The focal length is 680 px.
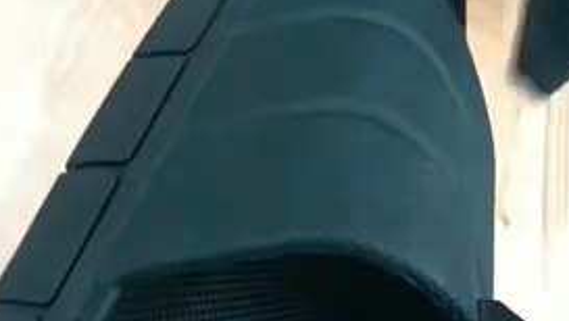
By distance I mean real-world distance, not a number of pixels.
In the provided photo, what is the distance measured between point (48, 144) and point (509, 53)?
12.54 inches

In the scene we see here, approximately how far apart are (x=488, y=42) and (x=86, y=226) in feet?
1.342

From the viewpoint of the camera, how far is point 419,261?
0.097 meters

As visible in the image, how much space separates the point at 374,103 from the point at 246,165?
0.026 metres

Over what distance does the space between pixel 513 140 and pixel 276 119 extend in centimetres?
35.7

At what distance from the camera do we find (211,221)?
10.3 centimetres

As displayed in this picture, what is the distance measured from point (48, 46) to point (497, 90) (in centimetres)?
28.0

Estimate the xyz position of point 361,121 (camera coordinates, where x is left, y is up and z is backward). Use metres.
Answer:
(-0.013, 0.006, -0.115)

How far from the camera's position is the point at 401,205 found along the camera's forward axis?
0.341 feet

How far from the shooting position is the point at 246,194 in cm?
10.5

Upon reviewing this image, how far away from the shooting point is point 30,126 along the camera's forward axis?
11.67 inches

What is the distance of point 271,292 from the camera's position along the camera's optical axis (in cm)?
12.0

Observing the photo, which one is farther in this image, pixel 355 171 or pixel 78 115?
pixel 78 115

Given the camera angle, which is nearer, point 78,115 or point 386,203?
point 386,203

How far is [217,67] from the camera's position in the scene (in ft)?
0.404

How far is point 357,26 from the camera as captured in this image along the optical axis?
131mm

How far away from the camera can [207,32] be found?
0.130 metres

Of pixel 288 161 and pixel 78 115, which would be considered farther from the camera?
pixel 78 115

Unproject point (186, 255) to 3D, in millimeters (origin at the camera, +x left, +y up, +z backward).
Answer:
(14, -14, -99)

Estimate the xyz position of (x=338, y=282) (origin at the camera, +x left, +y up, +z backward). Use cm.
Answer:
(-1.0, -2.2, -12.1)

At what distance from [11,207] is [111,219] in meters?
0.190
